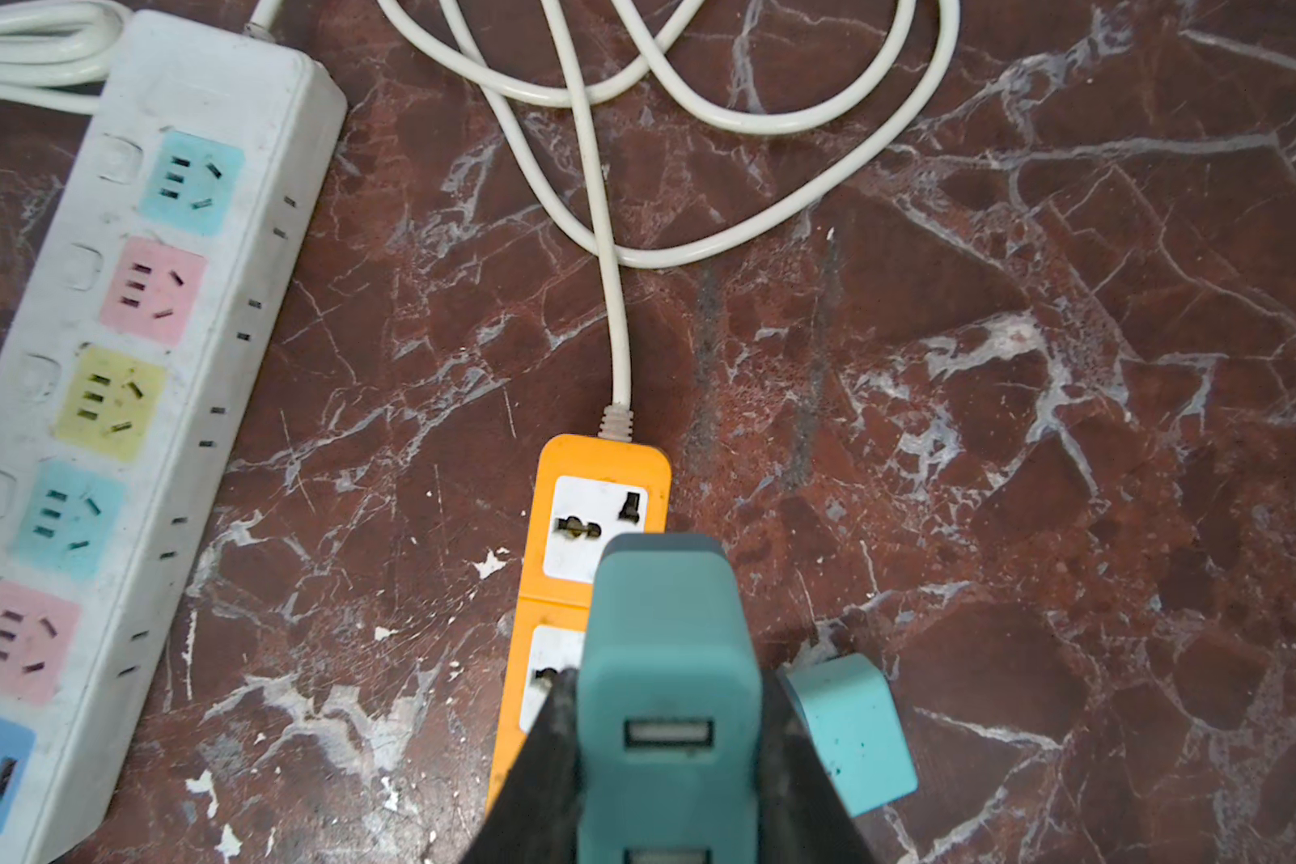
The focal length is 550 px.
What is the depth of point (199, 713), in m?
0.222
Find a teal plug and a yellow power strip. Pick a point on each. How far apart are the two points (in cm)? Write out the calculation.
Teal plug: at (671, 673), depth ≈ 7.6 cm
Yellow power strip: at (601, 481), depth ≈ 19.9 cm
Offset in the image plane ≈ 2.3 cm
Depth offset = 19.9 − 7.6 = 12.3 cm
Total distance = √(offset in the image plane² + depth offset²) = √(2.3² + 12.3²) = 12.5 cm
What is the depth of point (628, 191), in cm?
24.3
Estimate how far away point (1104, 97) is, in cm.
24.4
